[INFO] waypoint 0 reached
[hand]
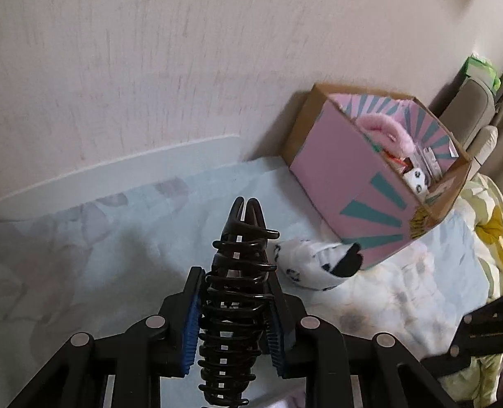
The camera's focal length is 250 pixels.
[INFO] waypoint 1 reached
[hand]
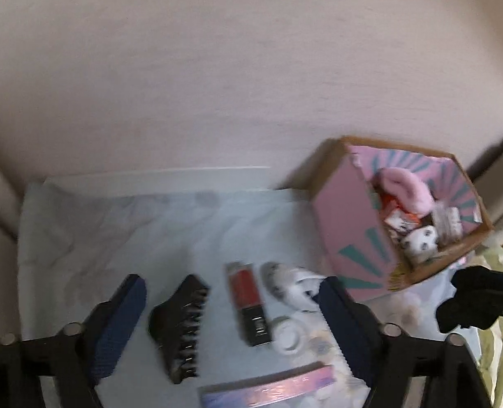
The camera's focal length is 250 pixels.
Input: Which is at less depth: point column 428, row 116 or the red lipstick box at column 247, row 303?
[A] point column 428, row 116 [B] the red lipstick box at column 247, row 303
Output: B
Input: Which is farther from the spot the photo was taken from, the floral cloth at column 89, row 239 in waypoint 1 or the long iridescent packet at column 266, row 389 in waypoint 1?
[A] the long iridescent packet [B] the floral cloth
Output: B
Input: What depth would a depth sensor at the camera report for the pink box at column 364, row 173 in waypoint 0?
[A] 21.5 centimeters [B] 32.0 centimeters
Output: A
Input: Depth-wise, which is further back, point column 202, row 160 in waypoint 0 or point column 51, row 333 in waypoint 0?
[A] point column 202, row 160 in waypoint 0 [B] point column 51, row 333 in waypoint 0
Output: A
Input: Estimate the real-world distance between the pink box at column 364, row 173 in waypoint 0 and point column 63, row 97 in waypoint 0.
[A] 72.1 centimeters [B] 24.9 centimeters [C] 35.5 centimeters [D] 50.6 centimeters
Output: B
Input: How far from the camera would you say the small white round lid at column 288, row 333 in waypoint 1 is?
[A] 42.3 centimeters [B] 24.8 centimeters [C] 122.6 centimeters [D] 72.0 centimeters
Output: B
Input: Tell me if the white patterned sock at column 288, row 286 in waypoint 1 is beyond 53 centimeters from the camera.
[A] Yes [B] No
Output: B
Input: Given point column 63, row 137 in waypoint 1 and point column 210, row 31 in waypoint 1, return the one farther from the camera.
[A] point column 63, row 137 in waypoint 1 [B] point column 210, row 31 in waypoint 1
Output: A
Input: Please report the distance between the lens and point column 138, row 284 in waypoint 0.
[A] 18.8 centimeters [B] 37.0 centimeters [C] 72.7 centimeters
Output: A
